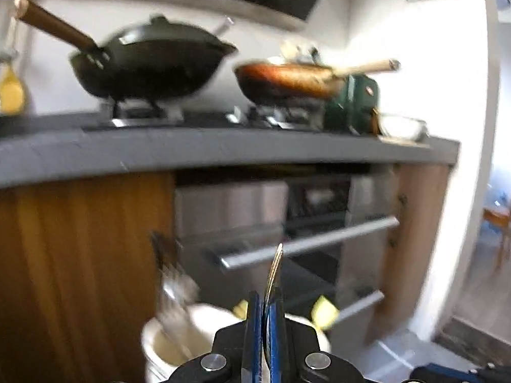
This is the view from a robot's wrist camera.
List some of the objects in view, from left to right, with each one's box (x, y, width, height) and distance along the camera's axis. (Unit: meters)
- brown frying pan: [234, 60, 166, 45], 0.738 m
- white bowl: [379, 113, 49, 29], 1.001 m

